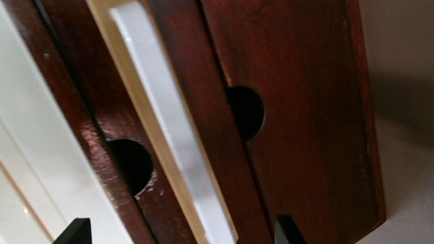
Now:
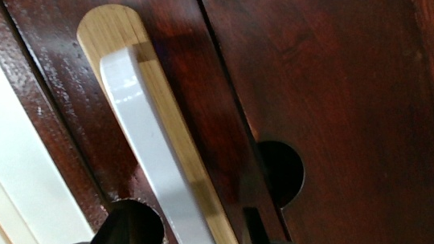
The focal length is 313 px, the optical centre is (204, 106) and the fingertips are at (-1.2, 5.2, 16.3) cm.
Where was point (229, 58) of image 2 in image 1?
[210, 17]
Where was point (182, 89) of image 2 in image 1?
[171, 42]
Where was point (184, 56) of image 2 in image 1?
[173, 14]
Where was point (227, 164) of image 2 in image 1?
[205, 106]
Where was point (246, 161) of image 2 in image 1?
[221, 104]
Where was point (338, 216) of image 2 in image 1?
[289, 147]
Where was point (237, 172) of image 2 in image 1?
[214, 113]
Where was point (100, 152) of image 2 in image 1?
[100, 96]
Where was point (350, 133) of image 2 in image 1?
[298, 81]
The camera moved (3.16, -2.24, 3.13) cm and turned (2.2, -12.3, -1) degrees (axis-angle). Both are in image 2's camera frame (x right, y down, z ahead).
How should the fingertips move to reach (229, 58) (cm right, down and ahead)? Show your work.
Match in image 1: (210, 17)
Lens distortion: small
Corrected for the turn = (210, 17) rotated by (-2.2, 12.3, 1) degrees = (280, 28)
Shift in x = 280 - 229 = 51 px
Pixels from centre = 280 - 204 = 76 px
Depth = (focal length * move right - pixels from centre * move ahead) / shift = (313 * 3.16 - 76 * 3.13) / 51 = (989.08 - 237.88) / 51 = 751.2 / 51 = 14.7 cm
Right of the camera = (x - centre x) * depth / focal length = (229 - 204) * 14.7 / 313 = 1.2 cm
Down from the camera = (y - centre y) * depth / focal length = (58 - 106) * 14.7 / 313 = -2.3 cm
Offset = (right, down, depth) - fingertips = (1.2, -2.3, 14.7) - (-1.2, 5.2, 16.3) = (2.4, -7.5, -1.6) cm
Between the fingers? no
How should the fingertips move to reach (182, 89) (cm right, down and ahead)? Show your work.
Match in image 1: (171, 42)
Lens distortion: small
Corrected for the turn = (171, 42) rotated by (-2.2, 12.3, 1) degrees = (239, 54)
Shift in x = 239 - 182 = 57 px
Pixels from centre = 239 - 204 = 35 px
Depth = (focal length * move right - pixels from centre * move ahead) / shift = (313 * 3.16 - 35 * 3.13) / 57 = (989.08 - 109.55) / 57 = 879.53 / 57 = 15.4 cm
Right of the camera = (x - centre x) * depth / focal length = (182 - 204) * 15.4 / 313 = -1.1 cm
Down from the camera = (y - centre y) * depth / focal length = (89 - 106) * 15.4 / 313 = -0.8 cm
Offset = (right, down, depth) - fingertips = (-1.1, -0.8, 15.4) - (-1.2, 5.2, 16.3) = (0.1, -6.0, -0.9) cm
Between the fingers? no
